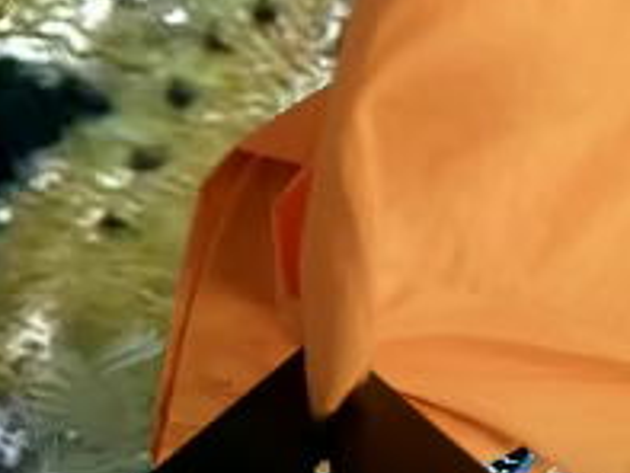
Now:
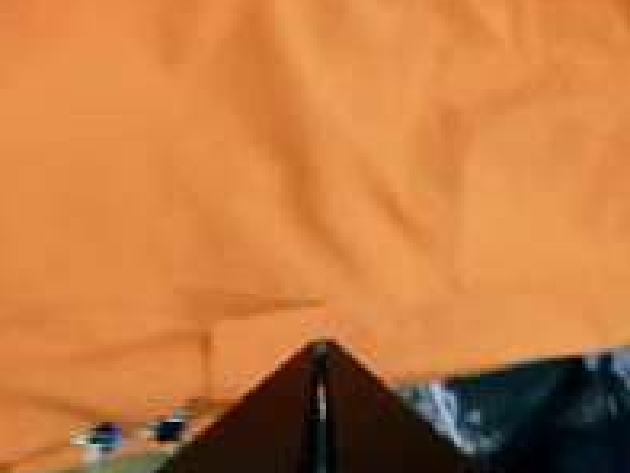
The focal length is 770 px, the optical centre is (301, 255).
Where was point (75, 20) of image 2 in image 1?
out of view
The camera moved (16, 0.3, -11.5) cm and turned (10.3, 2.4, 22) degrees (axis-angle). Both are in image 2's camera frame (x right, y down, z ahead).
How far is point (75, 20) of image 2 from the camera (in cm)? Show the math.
In image 1: out of view, so can't triangulate
Estimated depth ≈ 31.2 cm
